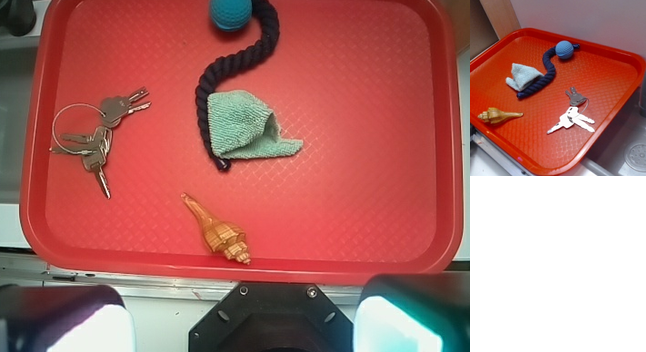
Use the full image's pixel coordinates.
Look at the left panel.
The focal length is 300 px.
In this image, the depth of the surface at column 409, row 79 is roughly 29.6 cm.
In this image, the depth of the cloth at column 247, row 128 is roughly 25.5 cm.
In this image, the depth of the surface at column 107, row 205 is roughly 28.8 cm.
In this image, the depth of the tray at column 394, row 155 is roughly 28.6 cm.
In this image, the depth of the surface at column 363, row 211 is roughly 27.9 cm.
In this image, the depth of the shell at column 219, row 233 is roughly 26.2 cm.
